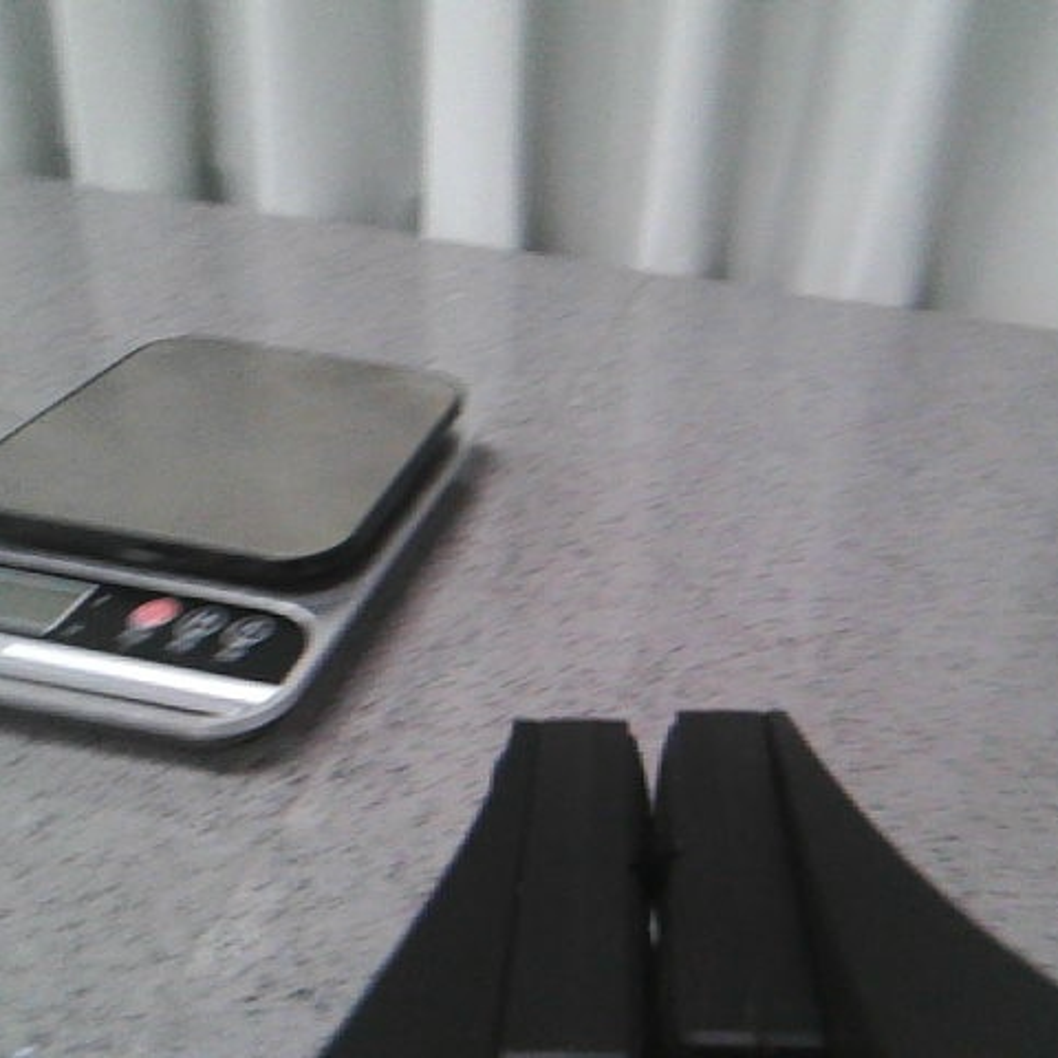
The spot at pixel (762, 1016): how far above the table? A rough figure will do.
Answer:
~16 centimeters.
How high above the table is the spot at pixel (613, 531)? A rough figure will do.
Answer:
~0 centimeters.
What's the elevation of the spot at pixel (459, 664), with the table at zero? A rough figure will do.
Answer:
~0 centimeters.
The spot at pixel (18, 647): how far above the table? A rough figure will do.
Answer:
~2 centimeters.
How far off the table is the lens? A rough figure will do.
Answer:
~23 centimeters.
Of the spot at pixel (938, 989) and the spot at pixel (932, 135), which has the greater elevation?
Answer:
The spot at pixel (938, 989).
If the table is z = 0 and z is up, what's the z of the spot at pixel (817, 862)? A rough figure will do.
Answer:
~16 centimeters.
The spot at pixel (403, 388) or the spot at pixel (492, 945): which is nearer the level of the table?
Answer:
The spot at pixel (403, 388).
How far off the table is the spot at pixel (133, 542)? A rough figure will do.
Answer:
~3 centimeters.
